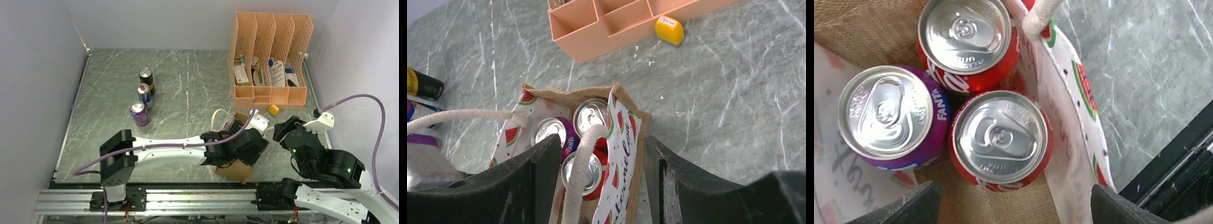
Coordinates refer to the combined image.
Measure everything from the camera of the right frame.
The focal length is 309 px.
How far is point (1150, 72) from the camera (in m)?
0.304
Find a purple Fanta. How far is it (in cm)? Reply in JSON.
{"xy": [886, 114], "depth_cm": 17.3}
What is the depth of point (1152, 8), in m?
0.307
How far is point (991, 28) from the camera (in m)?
0.179
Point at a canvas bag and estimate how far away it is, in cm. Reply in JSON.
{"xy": [871, 8], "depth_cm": 16.5}
